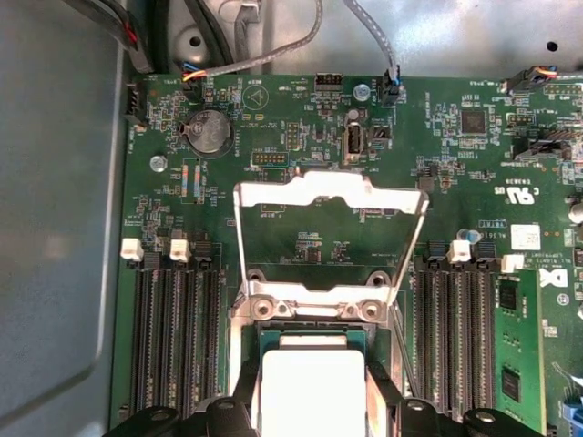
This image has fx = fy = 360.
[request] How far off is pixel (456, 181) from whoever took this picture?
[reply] Approximately 16.4 centimetres.
